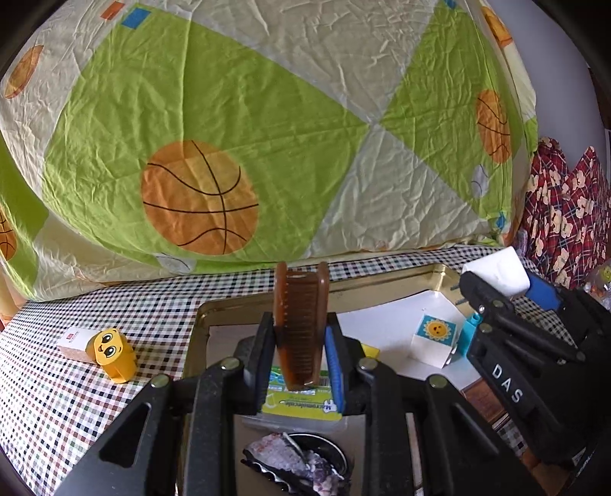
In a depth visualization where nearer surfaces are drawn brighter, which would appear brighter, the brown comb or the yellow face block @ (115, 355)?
The brown comb.

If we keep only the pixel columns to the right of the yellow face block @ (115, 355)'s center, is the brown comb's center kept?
Yes.

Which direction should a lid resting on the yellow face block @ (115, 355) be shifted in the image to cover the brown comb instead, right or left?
Right.

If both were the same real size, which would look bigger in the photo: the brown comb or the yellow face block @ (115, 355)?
The brown comb.

